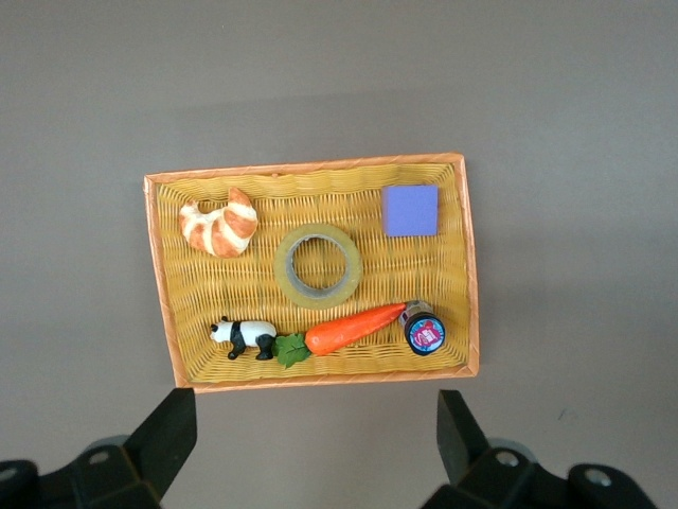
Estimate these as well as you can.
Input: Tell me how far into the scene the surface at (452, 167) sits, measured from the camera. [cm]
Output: around 50.6 centimetres
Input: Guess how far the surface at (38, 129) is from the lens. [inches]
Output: around 21.9 inches
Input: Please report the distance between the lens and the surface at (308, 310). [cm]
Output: around 58.1 centimetres
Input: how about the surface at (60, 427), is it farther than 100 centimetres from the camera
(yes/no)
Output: no
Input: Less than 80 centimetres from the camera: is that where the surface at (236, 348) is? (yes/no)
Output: yes
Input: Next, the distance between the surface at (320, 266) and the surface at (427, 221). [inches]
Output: around 6.4 inches
